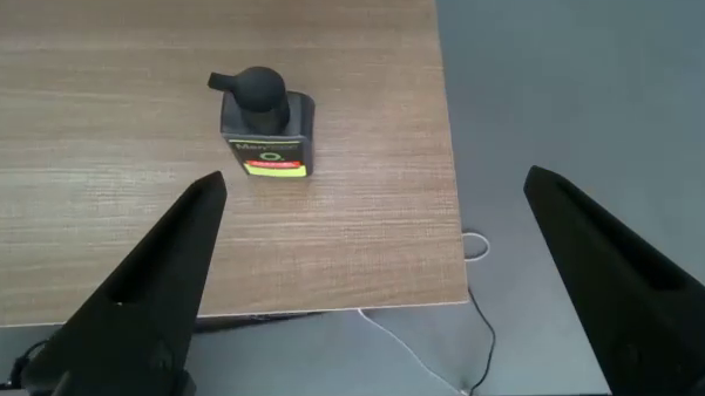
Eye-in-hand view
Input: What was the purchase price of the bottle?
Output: The photo cannot show its price.
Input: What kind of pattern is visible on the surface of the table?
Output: A wood-grain pattern.
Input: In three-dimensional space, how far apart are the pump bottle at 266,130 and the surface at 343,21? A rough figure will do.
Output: I get 19 cm.
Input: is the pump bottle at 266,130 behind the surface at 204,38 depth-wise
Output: No
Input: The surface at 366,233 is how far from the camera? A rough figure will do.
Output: Depth: 35 cm.
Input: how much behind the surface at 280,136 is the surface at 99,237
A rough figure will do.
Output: 5 cm farther.
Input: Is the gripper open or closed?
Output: The gripper is open.
